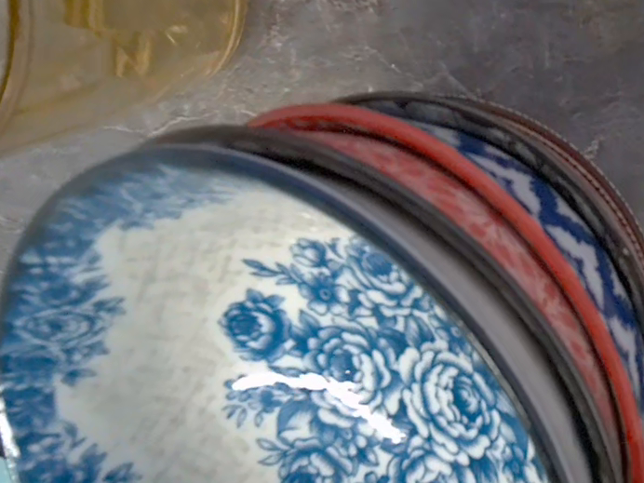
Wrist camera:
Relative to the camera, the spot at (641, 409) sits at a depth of 0.098 metres.
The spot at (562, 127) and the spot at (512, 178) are 0.097 metres apart.
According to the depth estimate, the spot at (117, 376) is 0.147 metres from the camera.
